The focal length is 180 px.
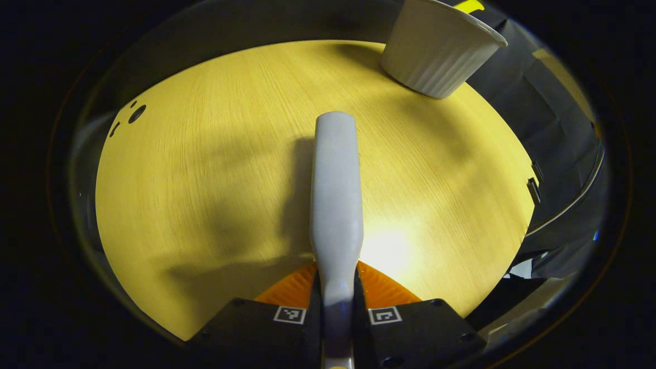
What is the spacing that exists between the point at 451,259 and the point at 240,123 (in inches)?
12.06

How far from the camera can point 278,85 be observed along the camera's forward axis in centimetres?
21.1

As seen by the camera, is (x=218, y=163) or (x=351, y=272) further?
(x=218, y=163)

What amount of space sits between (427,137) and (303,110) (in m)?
0.17

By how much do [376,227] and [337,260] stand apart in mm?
81

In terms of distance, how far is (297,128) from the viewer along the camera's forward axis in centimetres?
18.5

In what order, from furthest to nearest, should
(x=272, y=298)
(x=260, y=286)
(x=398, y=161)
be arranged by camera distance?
(x=398, y=161), (x=260, y=286), (x=272, y=298)

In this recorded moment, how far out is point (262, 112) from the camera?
0.19 metres

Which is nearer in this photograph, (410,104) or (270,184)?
(270,184)

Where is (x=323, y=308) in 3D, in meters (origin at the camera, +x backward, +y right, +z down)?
(-0.078, -0.004, 0.080)

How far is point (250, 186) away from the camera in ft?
0.52

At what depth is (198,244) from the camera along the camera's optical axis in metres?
0.13

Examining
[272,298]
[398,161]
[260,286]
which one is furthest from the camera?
[398,161]

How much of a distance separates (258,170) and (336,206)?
10.3 centimetres

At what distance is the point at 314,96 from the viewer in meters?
0.21

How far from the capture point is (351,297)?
8.2cm

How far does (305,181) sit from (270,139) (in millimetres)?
65

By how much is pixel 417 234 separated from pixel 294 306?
0.14 metres

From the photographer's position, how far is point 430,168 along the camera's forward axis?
19.1cm

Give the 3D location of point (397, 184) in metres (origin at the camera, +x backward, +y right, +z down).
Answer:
(-0.178, 0.072, 0.000)

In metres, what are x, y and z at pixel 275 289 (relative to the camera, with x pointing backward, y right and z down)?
(-0.085, -0.032, 0.069)

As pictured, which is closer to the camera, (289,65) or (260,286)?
(260,286)

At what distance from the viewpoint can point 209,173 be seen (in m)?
0.16
